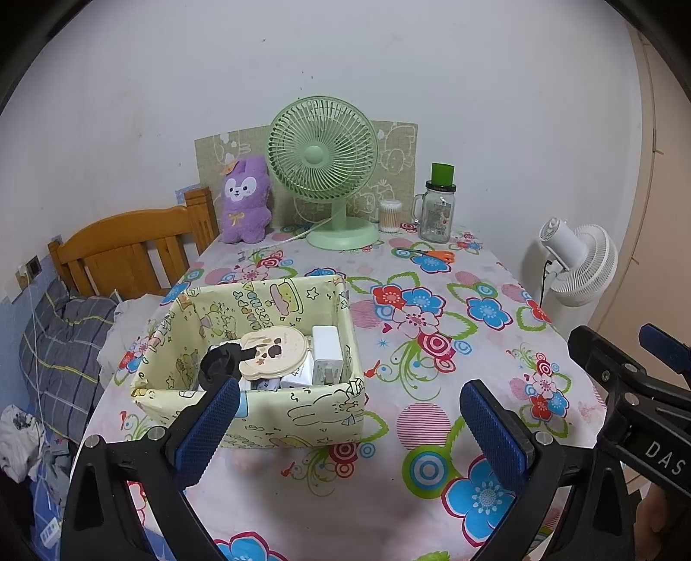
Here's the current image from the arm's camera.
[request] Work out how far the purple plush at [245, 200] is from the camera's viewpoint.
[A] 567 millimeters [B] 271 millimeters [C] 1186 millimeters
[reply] A
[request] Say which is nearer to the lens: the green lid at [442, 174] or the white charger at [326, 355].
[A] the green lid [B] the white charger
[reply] B
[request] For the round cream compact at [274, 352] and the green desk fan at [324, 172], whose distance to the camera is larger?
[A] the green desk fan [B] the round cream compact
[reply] A
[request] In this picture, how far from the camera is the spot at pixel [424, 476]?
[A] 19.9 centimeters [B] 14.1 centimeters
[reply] A
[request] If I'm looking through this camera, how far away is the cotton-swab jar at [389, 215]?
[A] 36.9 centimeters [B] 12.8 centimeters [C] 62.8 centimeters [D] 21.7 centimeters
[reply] C
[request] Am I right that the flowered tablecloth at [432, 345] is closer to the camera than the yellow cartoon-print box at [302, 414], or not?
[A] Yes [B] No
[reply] B
